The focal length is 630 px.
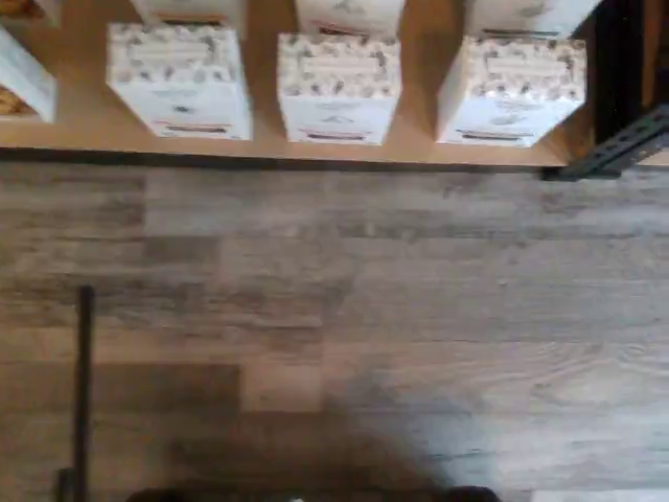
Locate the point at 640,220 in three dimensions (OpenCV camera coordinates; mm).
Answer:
(414, -59, 886)

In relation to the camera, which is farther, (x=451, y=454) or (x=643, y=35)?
(x=451, y=454)

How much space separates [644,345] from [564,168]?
0.881 ft

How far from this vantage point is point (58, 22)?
818 millimetres

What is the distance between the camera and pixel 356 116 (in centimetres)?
69.1

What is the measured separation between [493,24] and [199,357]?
1.846 ft

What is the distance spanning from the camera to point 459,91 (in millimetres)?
666

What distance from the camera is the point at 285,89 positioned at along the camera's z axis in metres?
0.631

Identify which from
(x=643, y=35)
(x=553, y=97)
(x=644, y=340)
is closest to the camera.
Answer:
(x=553, y=97)

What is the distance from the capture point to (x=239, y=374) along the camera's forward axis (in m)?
0.846

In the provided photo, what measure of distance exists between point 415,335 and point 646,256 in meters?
0.340

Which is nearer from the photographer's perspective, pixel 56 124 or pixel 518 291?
pixel 56 124

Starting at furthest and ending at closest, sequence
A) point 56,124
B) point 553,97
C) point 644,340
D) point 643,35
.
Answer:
point 644,340 → point 56,124 → point 643,35 → point 553,97

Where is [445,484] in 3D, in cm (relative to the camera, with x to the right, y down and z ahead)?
(13.5, 29.4, 83.9)

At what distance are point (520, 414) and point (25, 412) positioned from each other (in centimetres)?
65.6

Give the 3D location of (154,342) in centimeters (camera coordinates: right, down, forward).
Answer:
(-25.4, 10.7, 84.8)

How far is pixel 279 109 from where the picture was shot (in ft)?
2.662

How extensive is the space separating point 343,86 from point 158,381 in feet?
1.529

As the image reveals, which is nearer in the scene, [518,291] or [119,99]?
[119,99]

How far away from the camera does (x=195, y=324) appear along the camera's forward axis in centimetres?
85.1

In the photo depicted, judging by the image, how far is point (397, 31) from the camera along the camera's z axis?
0.828 m

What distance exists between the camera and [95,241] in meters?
0.859

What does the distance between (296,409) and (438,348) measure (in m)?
0.209
